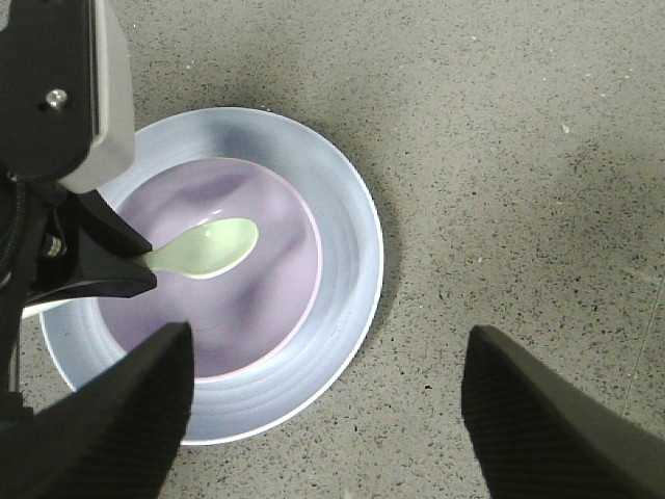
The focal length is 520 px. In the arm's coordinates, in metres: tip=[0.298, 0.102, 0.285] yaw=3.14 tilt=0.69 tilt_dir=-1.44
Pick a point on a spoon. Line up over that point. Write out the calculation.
Spoon: pixel (211, 248)
Going straight down, the gripper lands at: (361, 384)
Offset right in the picture ≈ -0.079 m
Offset up in the picture ≈ 0.068 m
Picture right, in the arm's axes = (cos(yaw), sin(yaw)) = (cos(3.14), sin(3.14)) = (-1.000, 0.002)
Picture up, in the arm's axes = (-sin(yaw), cos(yaw)) = (-0.002, -1.000)
Move = offset right × picture right + offset up × picture up = -0.079 × (-1.000, 0.002) + 0.068 × (-0.002, -1.000) = (0.079, -0.068) m
New position = tip + move = (0.298, 0.102) + (0.079, -0.068) = (0.377, 0.034) m
Length of the move = √(0.079² + (-0.068)²) = 0.104 m
Lined up before the move (within 0.02 m)? 0.104 ≥ 0.02, so no
